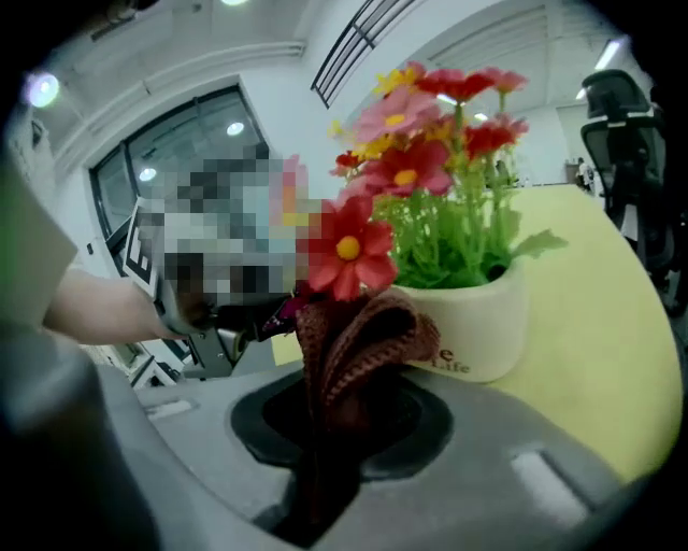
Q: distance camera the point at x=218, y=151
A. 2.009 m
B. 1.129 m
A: A
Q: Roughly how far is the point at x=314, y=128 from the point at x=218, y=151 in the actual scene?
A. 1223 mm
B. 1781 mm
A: B
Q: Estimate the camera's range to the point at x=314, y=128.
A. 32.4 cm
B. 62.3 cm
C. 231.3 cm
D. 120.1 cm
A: C
